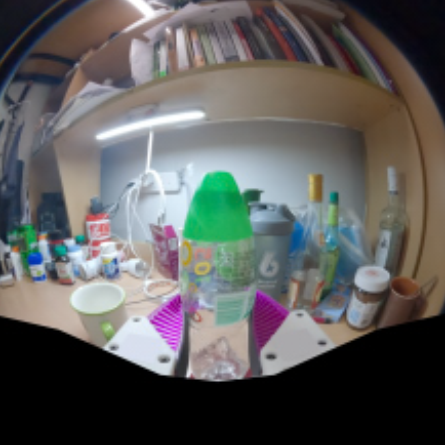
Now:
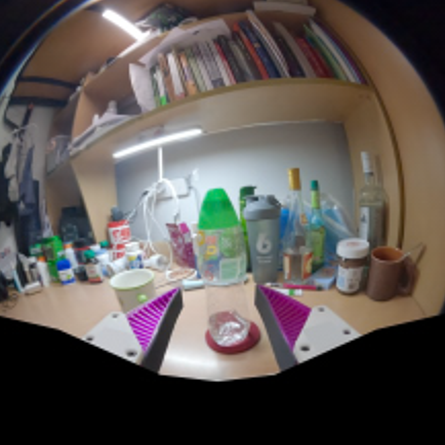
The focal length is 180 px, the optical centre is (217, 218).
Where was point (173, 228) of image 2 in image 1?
[157, 230]
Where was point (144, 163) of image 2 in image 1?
[133, 150]
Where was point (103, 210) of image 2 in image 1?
[83, 199]
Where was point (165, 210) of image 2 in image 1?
[150, 206]
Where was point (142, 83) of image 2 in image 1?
[142, 57]
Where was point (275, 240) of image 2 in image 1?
[283, 262]
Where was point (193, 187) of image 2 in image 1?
[186, 183]
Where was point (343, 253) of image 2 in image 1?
[362, 283]
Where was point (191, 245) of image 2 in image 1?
[177, 253]
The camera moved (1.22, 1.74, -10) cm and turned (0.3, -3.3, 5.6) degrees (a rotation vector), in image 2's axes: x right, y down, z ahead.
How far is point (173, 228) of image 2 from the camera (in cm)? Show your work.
Match in image 1: (157, 230)
Lens distortion: small
Without the rotation = (157, 230) rotated by (-0.3, 3.3, -5.6) degrees = (170, 236)
Disparity in y = 236 - 228 = 8 px, too small to triangulate
Depth ~ 57.2 cm
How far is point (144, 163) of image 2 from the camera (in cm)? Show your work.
Match in image 1: (133, 150)
Lens distortion: too large to triangulate
Depth ~ 82.8 cm
